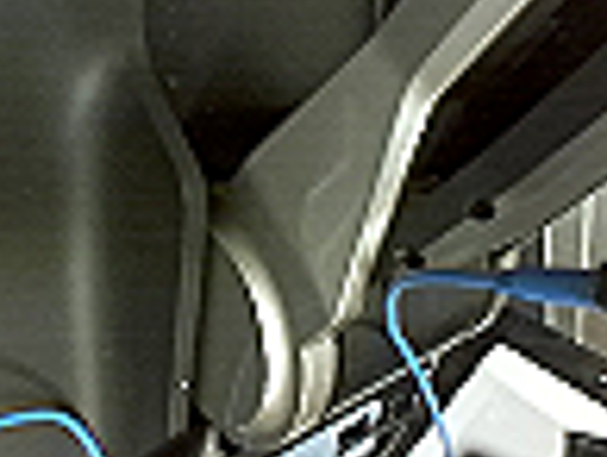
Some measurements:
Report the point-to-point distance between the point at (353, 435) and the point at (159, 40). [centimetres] 33.4 cm
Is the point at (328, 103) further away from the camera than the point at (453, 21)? yes
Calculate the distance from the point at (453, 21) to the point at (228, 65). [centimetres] 15.9 cm
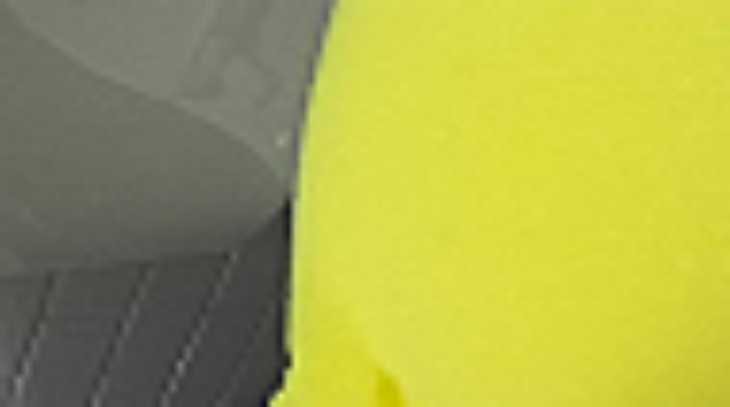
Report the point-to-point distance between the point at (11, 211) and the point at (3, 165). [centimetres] 3.1 cm
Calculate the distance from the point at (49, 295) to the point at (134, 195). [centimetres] 30.4 cm
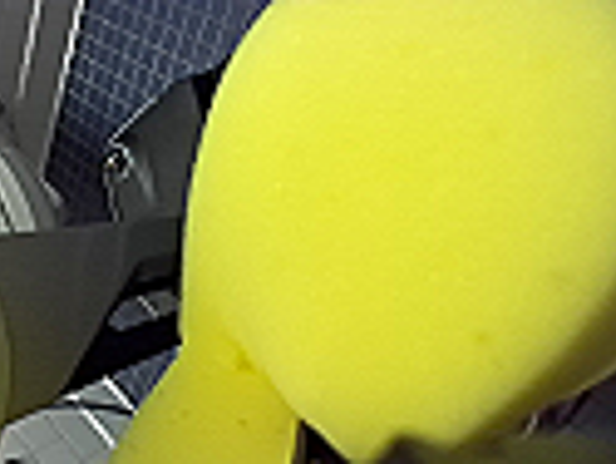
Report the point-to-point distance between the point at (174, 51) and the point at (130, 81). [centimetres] 16.2 cm
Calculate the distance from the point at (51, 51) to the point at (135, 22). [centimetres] 28.4 cm
